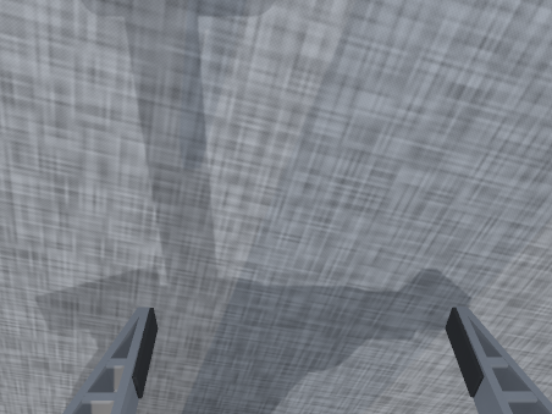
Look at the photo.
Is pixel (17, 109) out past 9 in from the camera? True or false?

False

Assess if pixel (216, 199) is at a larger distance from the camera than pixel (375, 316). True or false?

False

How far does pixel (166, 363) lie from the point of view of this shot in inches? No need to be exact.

Close to 7 in.

